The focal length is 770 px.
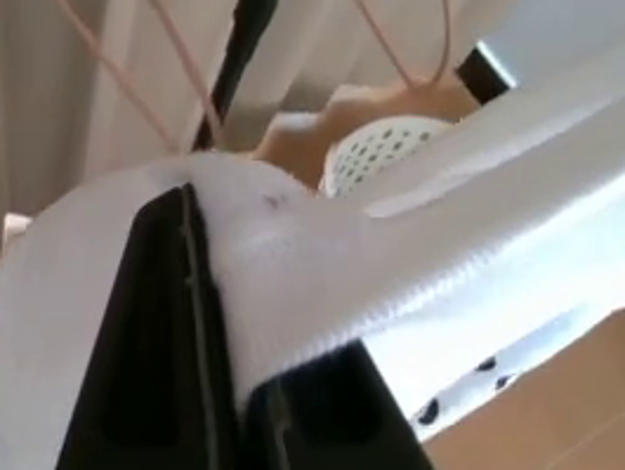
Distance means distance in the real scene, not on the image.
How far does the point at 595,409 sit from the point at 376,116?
72.5cm

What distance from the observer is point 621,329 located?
1705 millimetres

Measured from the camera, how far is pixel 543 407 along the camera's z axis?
1.555 m

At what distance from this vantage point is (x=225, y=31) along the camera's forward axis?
3.633 ft

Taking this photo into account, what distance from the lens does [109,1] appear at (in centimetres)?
87.3

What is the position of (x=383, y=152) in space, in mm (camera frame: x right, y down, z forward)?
(119, -149, 1458)

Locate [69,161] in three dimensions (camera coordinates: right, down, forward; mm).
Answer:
(-381, -116, 1173)

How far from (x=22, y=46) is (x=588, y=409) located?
4.041 feet

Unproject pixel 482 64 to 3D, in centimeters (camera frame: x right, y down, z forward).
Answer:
(35.9, -37.3, 181.2)

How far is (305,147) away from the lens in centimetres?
165.3

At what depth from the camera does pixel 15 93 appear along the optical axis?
1.013m

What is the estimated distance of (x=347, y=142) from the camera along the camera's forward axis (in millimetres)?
1342

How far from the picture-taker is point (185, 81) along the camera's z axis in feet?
3.891

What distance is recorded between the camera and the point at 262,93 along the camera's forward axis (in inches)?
54.92
